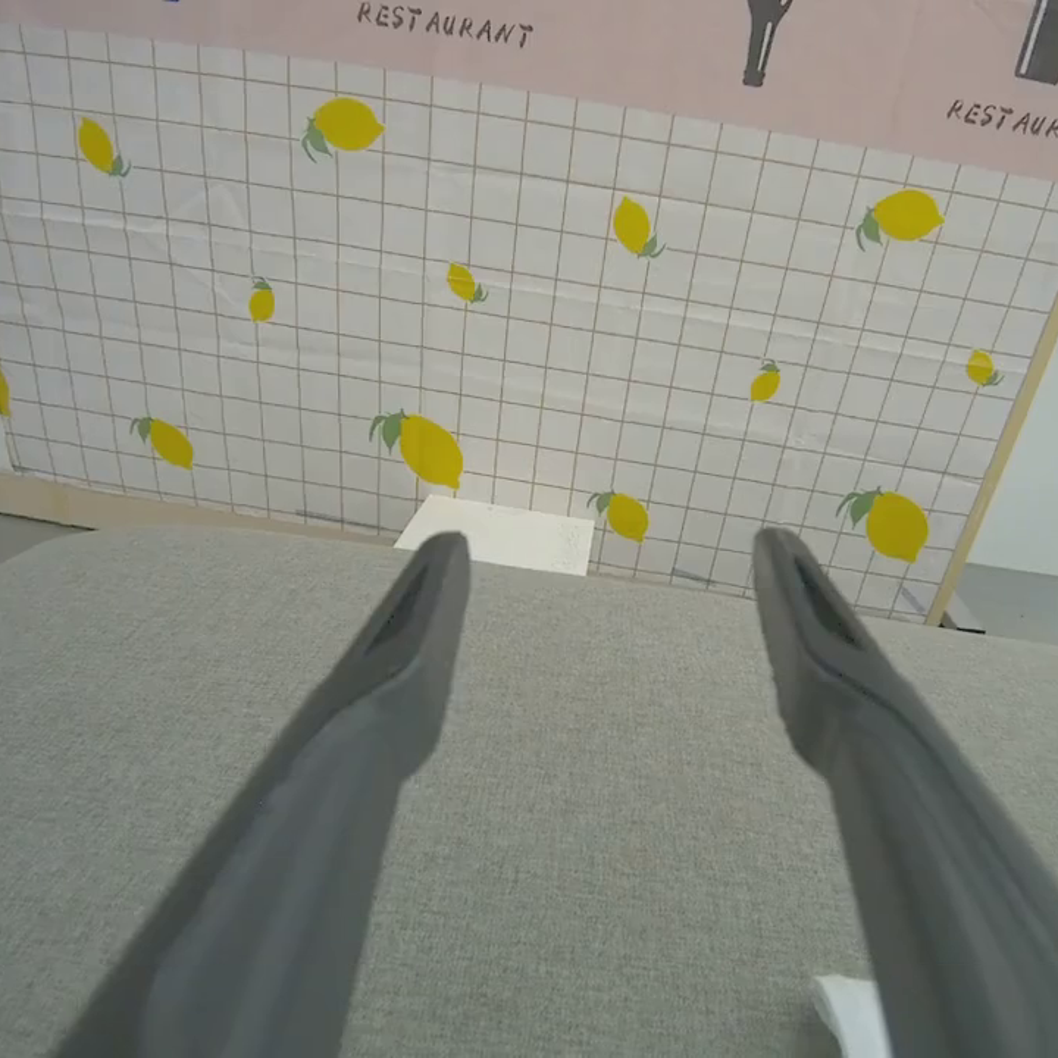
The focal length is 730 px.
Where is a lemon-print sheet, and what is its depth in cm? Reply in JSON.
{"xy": [410, 284], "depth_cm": 80.3}
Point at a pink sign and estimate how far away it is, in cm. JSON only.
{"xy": [972, 83], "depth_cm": 67.7}
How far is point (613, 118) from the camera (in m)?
0.717
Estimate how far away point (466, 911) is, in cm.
21.2
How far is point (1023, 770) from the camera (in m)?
0.294
